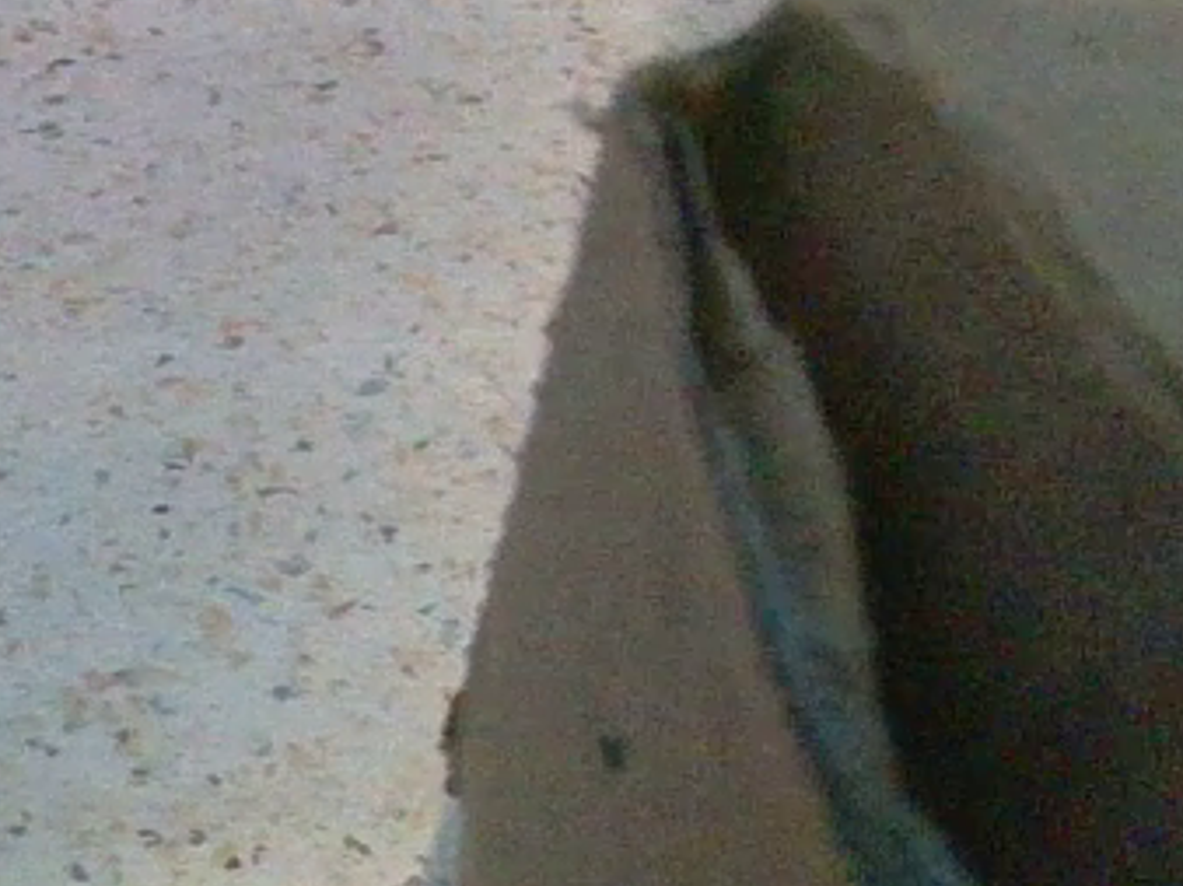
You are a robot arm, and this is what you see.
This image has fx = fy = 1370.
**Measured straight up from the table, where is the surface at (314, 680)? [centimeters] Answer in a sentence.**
Measured up from the table, the surface at (314, 680) is at 0.0 cm.

